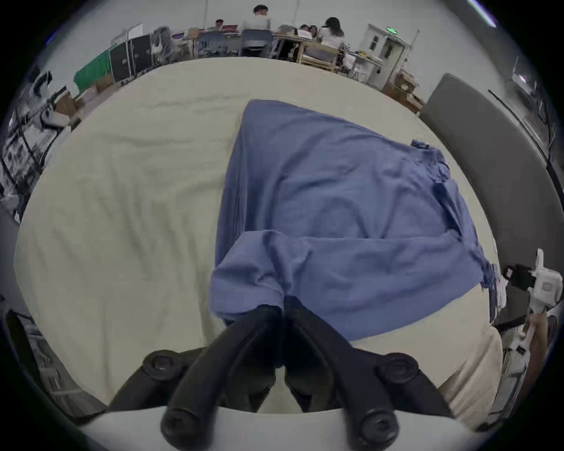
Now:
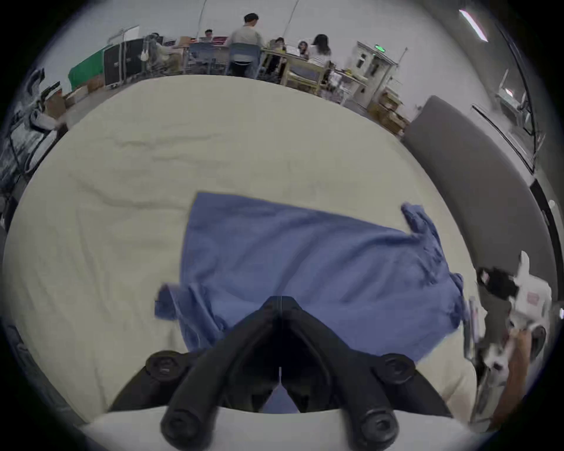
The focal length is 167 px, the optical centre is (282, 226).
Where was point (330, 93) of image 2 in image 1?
[345, 74]
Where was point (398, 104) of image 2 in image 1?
[414, 86]
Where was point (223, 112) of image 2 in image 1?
[250, 80]
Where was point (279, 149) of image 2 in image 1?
[307, 105]
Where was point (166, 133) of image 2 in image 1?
[200, 94]
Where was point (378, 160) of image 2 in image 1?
[397, 125]
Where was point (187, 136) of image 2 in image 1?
[221, 95]
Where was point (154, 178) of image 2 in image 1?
[195, 121]
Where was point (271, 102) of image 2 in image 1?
[291, 74]
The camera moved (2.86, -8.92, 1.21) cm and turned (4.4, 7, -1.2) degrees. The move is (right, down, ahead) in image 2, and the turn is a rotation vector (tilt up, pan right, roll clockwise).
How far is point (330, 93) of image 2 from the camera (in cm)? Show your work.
In image 1: (345, 74)
Lens distortion: too large to triangulate
Depth: about 259.7 cm
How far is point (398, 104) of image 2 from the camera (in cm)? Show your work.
In image 1: (414, 86)
Lens distortion: too large to triangulate
Depth: about 361.1 cm
